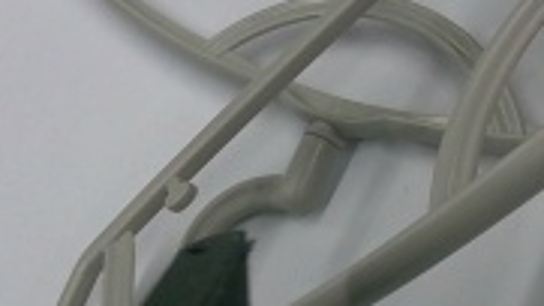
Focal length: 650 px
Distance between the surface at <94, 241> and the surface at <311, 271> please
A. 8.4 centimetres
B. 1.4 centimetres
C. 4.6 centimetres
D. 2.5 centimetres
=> A
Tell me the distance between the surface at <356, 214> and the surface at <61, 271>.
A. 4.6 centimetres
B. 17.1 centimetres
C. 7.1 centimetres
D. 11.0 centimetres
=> D
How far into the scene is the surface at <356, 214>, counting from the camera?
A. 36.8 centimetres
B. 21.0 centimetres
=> B
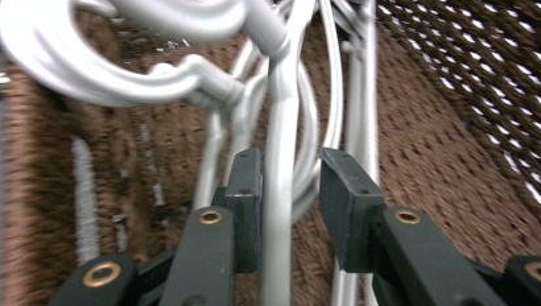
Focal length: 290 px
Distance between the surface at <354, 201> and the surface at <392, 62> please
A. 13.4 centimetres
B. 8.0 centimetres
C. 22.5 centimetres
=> C
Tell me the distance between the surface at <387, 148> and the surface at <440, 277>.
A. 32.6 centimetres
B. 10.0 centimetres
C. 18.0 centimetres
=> C
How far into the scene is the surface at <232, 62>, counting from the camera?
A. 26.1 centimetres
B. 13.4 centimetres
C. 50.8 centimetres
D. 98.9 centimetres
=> A
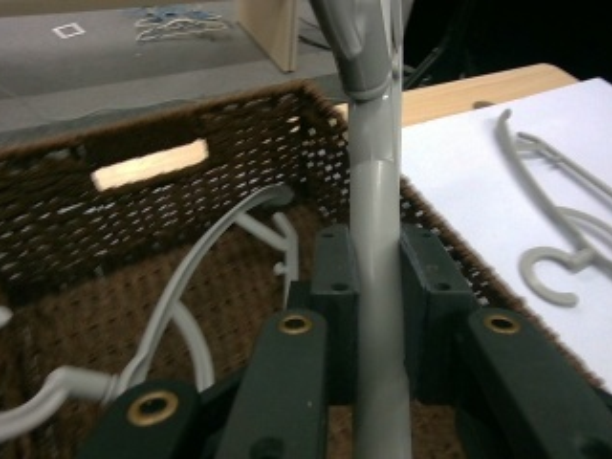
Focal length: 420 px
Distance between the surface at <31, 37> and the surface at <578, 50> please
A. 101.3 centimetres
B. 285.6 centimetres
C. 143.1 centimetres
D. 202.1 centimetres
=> D
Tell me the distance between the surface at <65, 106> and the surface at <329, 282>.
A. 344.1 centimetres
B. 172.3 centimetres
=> B
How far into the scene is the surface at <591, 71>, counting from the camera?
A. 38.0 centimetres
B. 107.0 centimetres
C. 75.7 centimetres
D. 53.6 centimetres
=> B
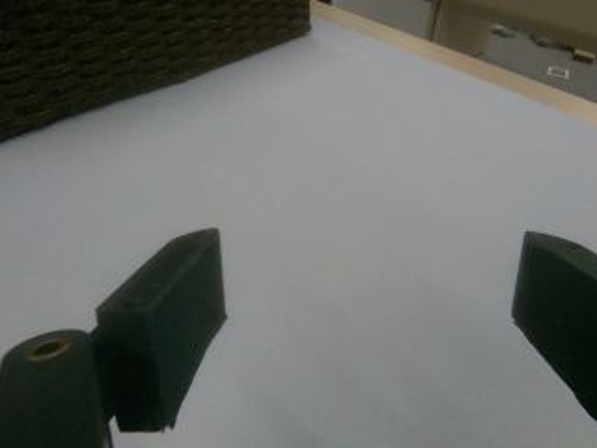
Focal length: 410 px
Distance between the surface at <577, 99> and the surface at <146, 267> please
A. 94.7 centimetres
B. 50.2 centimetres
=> B
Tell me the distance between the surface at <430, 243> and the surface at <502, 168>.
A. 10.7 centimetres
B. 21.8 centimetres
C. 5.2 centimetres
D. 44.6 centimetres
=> A
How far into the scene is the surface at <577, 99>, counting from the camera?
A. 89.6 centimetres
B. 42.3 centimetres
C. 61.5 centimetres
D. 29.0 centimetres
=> B
